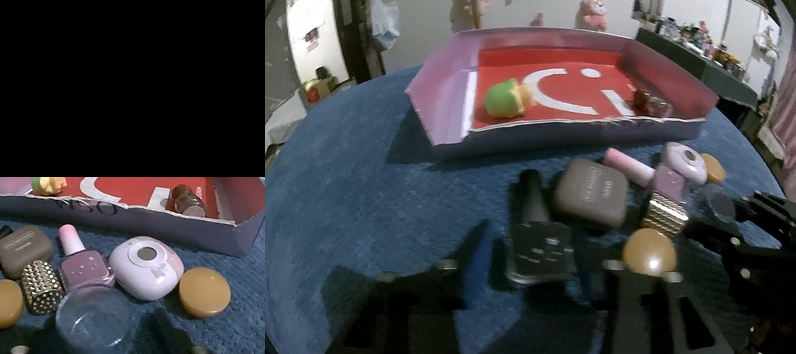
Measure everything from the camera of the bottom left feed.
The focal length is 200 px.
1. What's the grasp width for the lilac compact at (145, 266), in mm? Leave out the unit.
49
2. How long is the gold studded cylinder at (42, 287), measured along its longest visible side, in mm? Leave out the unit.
38
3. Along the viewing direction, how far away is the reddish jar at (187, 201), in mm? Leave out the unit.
175
